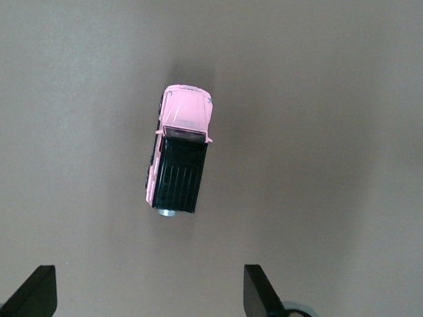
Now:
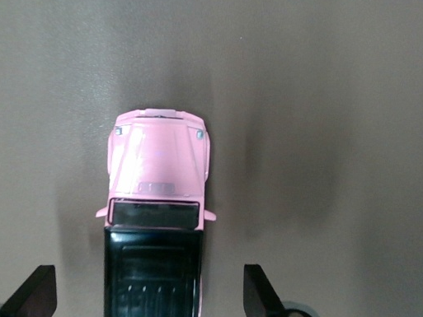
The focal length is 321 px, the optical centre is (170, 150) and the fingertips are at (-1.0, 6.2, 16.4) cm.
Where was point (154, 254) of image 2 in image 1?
[184, 150]
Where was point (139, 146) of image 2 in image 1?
[179, 102]
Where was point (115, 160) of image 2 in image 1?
[167, 108]
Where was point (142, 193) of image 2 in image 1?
[179, 125]
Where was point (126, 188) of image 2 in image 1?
[171, 122]
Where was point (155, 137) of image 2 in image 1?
[187, 99]
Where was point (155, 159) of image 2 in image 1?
[186, 109]
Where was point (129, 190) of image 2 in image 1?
[173, 123]
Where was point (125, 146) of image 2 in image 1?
[172, 102]
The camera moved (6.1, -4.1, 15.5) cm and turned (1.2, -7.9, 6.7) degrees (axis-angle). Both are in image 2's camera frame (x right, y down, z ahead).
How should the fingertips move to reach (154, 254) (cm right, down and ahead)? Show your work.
Match in image 1: (184, 150)
Lens distortion: small
Corrected for the turn = (184, 150) rotated by (-1.2, 7.9, -6.7) degrees = (229, 152)
Shift in y = 152 - 254 = -102 px
Pixels from centre = 152 - 150 = 2 px
Depth = (focal length * move down - pixels from centre * move ahead) / shift = (321 * (-4.1) - 2 * 15.5) / (-102) = (-1316.1 - 31) / (-102) = -1347.1 / (-102) = 13.2 cm
Right of the camera = (x - centre x) * depth / focal length = (154 - 170) * 13.2 / 321 = -0.7 cm
Down from the camera = (y - centre y) * depth / focal length = (254 - 150) * 13.2 / 321 = 4.3 cm
Offset = (right, down, depth) - fingertips = (-0.7, 4.3, 13.2) - (-1.0, 6.2, 16.4) = (0.3, -1.9, -3.2) cm
Would closing now pinch that exact spot? no
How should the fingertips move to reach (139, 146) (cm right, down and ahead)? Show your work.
Match in image 1: (179, 102)
Lens distortion: small
Corrected for the turn = (179, 102) rotated by (-1.2, 7.9, -6.7) degrees = (218, 105)
Shift in x = 218 - 139 = 79 px
Pixels from centre = 218 - 170 = 48 px
Depth = (focal length * move right - pixels from centre * move ahead) / shift = (321 * 6.1 - 48 * 15.5) / 79 = (1958.1 - 744) / 79 = 1214.1 / 79 = 15.4 cm
Right of the camera = (x - centre x) * depth / focal length = (139 - 170) * 15.4 / 321 = -1.5 cm
Down from the camera = (y - centre y) * depth / focal length = (146 - 150) * 15.4 / 321 = -0.2 cm
Offset = (right, down, depth) - fingertips = (-1.5, -0.2, 15.4) - (-1.0, 6.2, 16.4) = (-0.5, -6.4, -1.0) cm
Would closing now pinch that exact spot? no
